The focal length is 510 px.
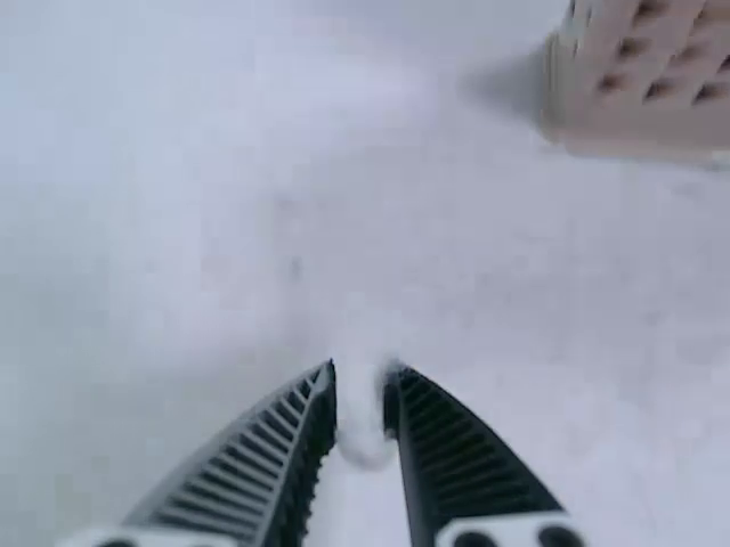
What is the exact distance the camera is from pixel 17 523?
5.67 inches

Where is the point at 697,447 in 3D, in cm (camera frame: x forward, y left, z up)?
(14.4, -9.3, -4.8)

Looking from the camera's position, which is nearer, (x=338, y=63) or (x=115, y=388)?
(x=115, y=388)

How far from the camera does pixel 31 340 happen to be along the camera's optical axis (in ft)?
0.548

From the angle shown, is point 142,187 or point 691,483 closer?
point 691,483

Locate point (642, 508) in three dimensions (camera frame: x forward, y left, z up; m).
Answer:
(0.138, -0.074, -0.062)

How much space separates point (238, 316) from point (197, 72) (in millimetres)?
112

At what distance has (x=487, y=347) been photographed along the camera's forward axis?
159 millimetres

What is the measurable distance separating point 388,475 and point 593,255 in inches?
3.81

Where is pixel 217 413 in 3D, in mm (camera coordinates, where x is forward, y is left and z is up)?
(153, 44, -41)

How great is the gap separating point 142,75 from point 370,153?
0.104 meters

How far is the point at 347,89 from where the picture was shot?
20.7cm

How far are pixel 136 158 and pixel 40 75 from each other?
0.068 meters

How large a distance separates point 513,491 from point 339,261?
101 mm

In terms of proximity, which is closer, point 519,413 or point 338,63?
point 519,413

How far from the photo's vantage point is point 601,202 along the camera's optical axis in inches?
7.08

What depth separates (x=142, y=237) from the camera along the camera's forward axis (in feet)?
0.590

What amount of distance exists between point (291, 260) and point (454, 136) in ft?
0.258

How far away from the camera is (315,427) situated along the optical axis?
0.112m

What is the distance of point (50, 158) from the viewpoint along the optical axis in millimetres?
196

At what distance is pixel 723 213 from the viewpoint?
0.579 feet
